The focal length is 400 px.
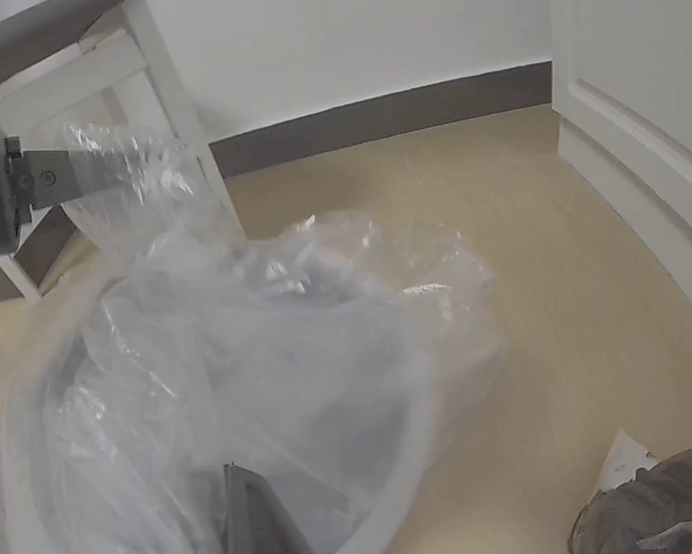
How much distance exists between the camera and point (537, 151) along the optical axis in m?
0.732

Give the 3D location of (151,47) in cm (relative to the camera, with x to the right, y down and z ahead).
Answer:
(-17.3, -22.4, 32.2)

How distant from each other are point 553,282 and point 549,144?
36.2 centimetres

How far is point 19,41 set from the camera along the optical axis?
0.732 feet

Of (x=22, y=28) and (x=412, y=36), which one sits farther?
(x=412, y=36)

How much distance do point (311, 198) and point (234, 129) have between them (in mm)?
248

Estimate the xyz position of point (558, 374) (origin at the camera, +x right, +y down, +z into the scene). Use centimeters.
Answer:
(22.8, 10.0, 42.2)

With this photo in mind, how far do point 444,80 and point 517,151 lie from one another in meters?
0.211

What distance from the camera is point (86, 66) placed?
28.6 cm

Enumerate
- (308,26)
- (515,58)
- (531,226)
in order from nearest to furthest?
(531,226) → (308,26) → (515,58)

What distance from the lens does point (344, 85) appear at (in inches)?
31.03

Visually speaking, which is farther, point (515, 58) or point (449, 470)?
point (515, 58)

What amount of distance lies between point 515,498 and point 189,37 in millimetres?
858

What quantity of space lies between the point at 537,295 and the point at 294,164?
1.856 feet

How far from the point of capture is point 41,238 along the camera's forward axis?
72.4cm

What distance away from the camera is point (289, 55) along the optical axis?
28.74 inches

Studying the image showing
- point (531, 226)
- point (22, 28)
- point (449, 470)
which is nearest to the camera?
point (22, 28)

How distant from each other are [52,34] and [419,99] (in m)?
0.721

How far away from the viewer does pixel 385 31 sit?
726mm

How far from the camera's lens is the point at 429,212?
25.88 inches

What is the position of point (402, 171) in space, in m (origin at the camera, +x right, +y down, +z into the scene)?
(0.110, -0.194, 0.764)

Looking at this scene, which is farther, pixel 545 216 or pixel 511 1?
pixel 511 1

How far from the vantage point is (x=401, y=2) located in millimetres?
691
